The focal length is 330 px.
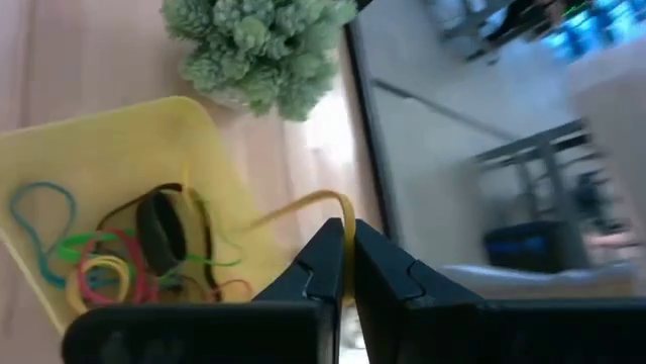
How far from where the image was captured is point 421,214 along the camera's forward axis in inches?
81.51

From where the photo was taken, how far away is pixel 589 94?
118 mm

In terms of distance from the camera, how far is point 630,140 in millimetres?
102

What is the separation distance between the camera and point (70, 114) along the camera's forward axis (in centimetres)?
23.4

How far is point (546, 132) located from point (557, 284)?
9.759ft

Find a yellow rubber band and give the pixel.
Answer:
(292,207)

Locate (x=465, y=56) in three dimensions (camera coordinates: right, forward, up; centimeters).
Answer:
(150.8, 339.0, 128.4)

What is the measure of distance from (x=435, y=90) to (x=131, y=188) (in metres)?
2.791

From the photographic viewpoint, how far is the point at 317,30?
23.7 centimetres

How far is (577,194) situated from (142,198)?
358.7 centimetres

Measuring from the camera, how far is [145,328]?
3.4 cm

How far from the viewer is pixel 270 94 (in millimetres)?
239

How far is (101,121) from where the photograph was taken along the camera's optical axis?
19.2 centimetres

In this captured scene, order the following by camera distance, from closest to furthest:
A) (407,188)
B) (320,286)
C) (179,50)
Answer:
(320,286) → (179,50) → (407,188)

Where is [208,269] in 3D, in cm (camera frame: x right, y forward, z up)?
(-8.7, 25.6, -7.0)

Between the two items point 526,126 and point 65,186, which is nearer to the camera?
point 65,186

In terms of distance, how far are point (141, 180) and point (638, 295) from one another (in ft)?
1.036

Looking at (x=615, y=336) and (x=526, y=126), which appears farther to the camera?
(x=526, y=126)
